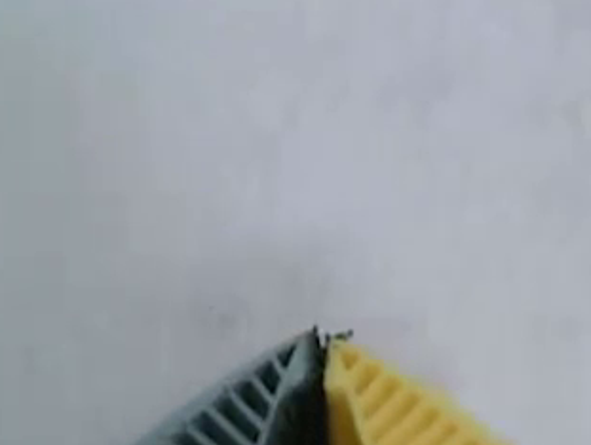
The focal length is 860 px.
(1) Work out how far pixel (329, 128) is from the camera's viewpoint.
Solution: roughly 18.3 centimetres
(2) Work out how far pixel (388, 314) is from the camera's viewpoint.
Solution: roughly 16.7 centimetres
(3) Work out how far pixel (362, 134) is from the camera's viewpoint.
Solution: roughly 18.2 centimetres
